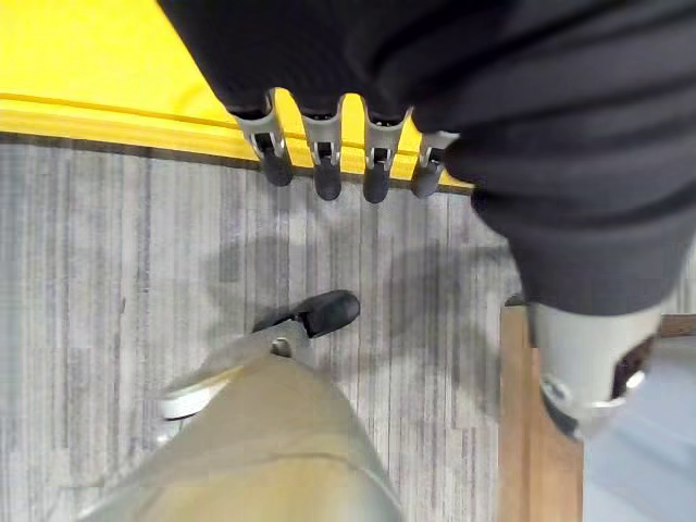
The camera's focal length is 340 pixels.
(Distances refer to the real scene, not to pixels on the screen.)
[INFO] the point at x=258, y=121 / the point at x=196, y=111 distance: 27.9 centimetres
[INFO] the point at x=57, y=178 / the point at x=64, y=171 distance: 1.7 centimetres
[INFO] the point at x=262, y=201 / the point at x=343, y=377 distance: 34.7 centimetres
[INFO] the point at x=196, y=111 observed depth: 33.8 centimetres
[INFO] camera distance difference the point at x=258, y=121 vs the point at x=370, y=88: 4.5 centimetres
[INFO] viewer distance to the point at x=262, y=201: 59.3 centimetres
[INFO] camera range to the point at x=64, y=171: 53.8 centimetres
